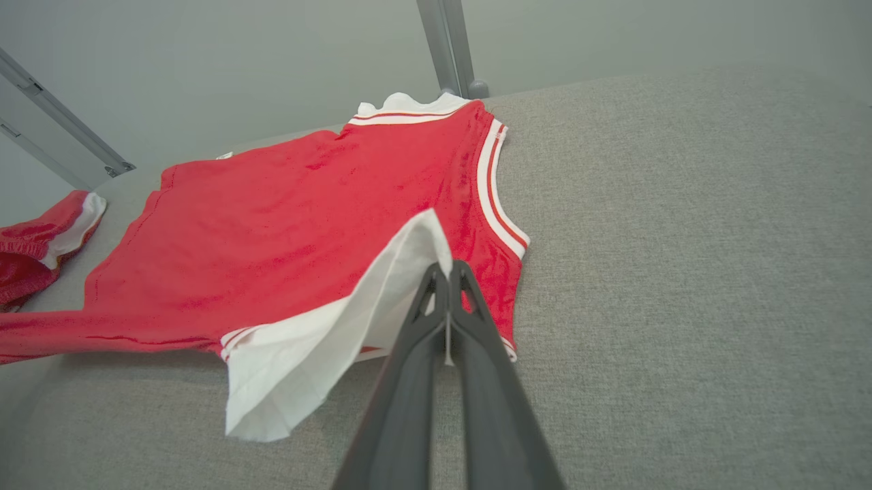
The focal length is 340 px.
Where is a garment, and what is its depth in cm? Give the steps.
Position in the image: (286, 239)
Endpoints: (82, 350), (502, 210)
Span in pixels = sqrt((502 - 82)^2 + (350 - 210)^2) = 443 px
Real span ≈ 36.1 cm
Depth = focal length * real span / span in pixels = 340 * 36.1 / 443 = 27.7 cm
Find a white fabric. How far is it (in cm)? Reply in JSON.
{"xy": [65, 243], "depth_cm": 38.9}
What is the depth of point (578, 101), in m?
0.344
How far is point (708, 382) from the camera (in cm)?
16.6
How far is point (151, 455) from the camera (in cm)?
22.2
